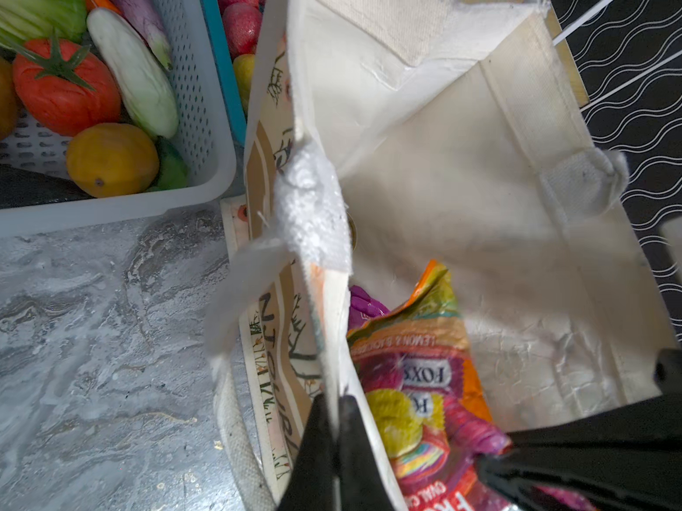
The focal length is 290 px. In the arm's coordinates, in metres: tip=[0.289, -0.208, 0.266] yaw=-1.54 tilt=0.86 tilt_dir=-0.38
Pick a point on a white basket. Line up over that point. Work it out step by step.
White basket: pixel (32, 150)
Spot straight below the gripper: (235, 365)
Offset right in the image ≈ -0.200 m
Offset up in the image ≈ 0.184 m
Image right, in the arm's axes = (cos(yaw), sin(yaw)) = (cos(-1.54), sin(-1.54)) = (0.031, -1.000)
Image up, in the arm's axes = (-sin(yaw), cos(yaw)) = (1.000, 0.031)
Move = offset right · image right + offset up · image up = -0.200 · (0.031, -1.000) + 0.184 · (1.000, 0.031) = (0.178, 0.206) m
Goal = tip + move = (0.289, -0.208) + (0.178, 0.206) = (0.467, -0.002) m
Distance to move = √(0.178² + 0.206²) = 0.272 m
Lined up before moving (within 0.02 m)? 0.272 ≥ 0.02, so no
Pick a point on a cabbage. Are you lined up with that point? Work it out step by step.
Cabbage: pixel (9, 22)
Spot straight below the gripper: (235, 365)
Offset right in the image ≈ -0.209 m
Offset up in the image ≈ 0.256 m
Image right, in the arm's axes = (cos(yaw), sin(yaw)) = (cos(-1.54), sin(-1.54)) = (0.031, -1.000)
Image up, in the arm's axes = (-sin(yaw), cos(yaw)) = (1.000, 0.031)
Move = offset right · image right + offset up · image up = -0.209 · (0.031, -1.000) + 0.256 · (1.000, 0.031) = (0.250, 0.217) m
Goal = tip + move = (0.289, -0.208) + (0.250, 0.217) = (0.539, 0.009) m
Distance to move = √(0.250² + 0.217²) = 0.331 m
Lined up (within 0.02 m)? 0.331 ≥ 0.02, so no
